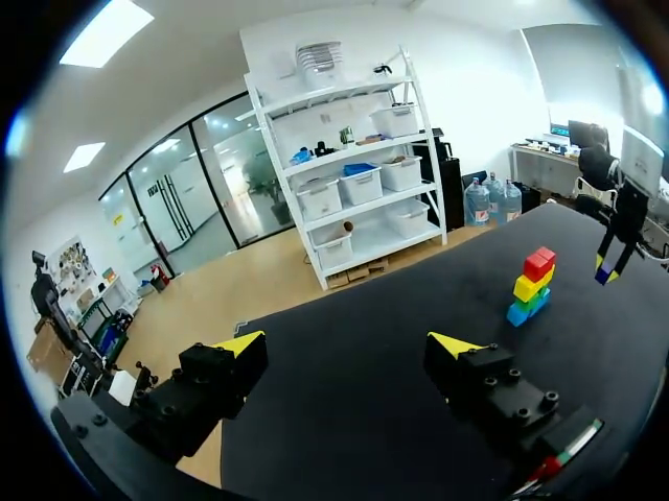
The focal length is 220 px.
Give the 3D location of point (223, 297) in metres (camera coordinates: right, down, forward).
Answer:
(-1.299, 0.460, 2.072)

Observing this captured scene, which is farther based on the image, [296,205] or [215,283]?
[215,283]

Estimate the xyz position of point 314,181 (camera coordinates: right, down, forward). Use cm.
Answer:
(-24.1, -58.5, 166.1)

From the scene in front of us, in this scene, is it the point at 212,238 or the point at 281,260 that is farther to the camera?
the point at 212,238

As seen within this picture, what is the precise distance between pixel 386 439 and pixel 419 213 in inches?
65.85

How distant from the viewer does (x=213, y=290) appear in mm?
2274

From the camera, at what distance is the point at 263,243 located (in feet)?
10.039

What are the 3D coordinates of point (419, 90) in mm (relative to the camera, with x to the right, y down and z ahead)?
(538, -1184, 1185)

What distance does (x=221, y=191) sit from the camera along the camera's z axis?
274.0cm

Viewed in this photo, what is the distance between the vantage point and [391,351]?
33.6 centimetres

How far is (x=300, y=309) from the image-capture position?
0.491 m

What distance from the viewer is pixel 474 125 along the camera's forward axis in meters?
1.801

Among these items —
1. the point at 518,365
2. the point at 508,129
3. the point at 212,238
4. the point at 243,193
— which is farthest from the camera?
the point at 212,238

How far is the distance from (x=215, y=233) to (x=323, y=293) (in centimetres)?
234.2

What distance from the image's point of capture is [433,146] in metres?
1.420

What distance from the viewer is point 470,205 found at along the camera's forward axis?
1847 millimetres

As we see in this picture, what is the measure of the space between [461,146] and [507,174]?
0.900 metres

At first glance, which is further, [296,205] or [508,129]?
[508,129]

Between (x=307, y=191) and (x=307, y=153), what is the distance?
27.2 centimetres

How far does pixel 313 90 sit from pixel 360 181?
756 millimetres

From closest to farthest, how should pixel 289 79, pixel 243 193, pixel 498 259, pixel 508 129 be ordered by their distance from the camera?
pixel 498 259, pixel 289 79, pixel 508 129, pixel 243 193

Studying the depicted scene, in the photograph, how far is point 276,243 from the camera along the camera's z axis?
2.923 metres

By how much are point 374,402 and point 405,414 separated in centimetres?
4.9
